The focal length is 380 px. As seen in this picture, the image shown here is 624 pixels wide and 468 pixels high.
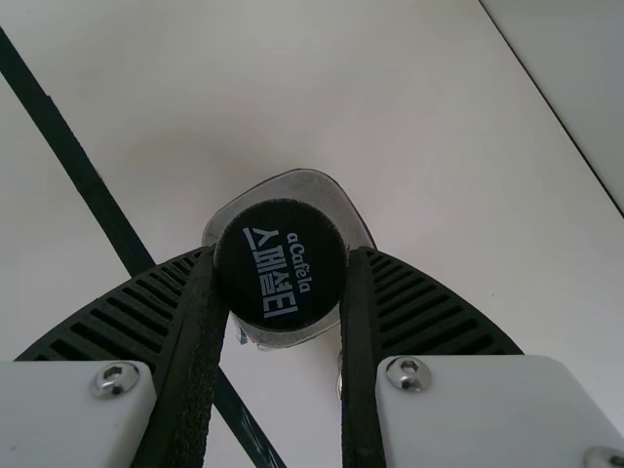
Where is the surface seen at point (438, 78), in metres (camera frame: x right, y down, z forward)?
(0.090, -0.111, 0.274)

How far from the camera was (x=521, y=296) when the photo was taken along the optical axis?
0.27m

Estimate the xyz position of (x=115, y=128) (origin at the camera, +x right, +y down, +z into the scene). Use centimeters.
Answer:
(-14.3, -7.6, 27.6)

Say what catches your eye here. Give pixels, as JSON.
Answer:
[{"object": "bottle", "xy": [322, 190]}]

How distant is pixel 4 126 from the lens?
0.28 meters

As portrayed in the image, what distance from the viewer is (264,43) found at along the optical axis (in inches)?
10.83

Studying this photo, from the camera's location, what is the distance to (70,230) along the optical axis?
0.28 metres

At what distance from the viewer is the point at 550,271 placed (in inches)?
10.72

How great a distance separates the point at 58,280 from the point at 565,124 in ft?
1.26

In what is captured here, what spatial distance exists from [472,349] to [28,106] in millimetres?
332

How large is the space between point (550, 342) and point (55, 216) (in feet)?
1.21

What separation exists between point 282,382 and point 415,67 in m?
0.24

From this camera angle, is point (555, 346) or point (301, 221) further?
point (555, 346)

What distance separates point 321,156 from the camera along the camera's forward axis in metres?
0.27

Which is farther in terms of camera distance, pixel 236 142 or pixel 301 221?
pixel 236 142

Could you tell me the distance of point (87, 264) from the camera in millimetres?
275

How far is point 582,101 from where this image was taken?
25.3 cm
